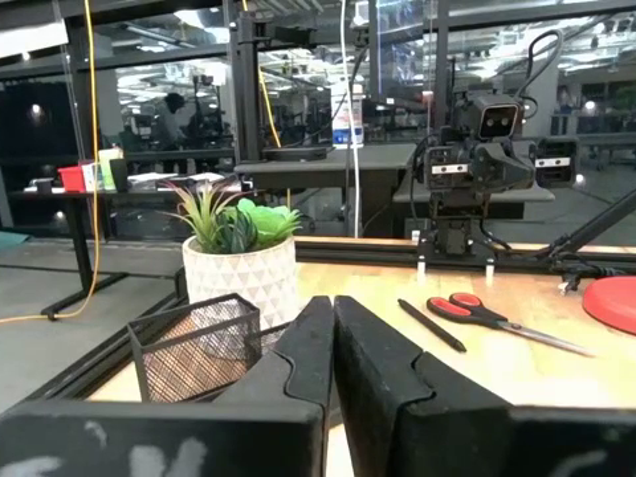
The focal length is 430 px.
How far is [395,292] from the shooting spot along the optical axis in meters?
0.658

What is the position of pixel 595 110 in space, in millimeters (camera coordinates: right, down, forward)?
(1967, -910, 3208)

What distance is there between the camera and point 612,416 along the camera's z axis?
36mm

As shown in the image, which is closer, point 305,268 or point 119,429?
point 119,429

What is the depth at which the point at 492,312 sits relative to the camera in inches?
22.21

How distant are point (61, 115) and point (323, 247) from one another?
3738mm

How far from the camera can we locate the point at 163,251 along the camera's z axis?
3.785m

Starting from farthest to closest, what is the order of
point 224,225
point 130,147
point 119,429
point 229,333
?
point 130,147, point 224,225, point 229,333, point 119,429

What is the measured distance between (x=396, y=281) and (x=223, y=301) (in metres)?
0.372

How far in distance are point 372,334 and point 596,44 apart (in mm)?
3829

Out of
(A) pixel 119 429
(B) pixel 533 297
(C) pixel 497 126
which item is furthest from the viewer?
(B) pixel 533 297

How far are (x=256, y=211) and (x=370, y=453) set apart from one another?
1.377 feet

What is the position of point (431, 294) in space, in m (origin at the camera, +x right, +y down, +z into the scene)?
(0.164, 0.083, 0.644)

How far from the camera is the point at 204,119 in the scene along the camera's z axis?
3.609 metres

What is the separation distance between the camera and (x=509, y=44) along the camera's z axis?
3.168 metres

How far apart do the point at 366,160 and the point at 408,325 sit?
25.41 inches

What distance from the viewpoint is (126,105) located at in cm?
366.6

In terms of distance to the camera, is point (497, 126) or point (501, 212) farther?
point (501, 212)

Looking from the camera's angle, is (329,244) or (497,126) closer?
(497,126)

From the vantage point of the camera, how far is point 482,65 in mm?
3227

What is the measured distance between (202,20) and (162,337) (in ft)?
12.205

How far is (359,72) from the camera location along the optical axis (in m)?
1.171

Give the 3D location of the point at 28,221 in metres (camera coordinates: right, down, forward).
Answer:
(-2.815, -0.161, 3.932)
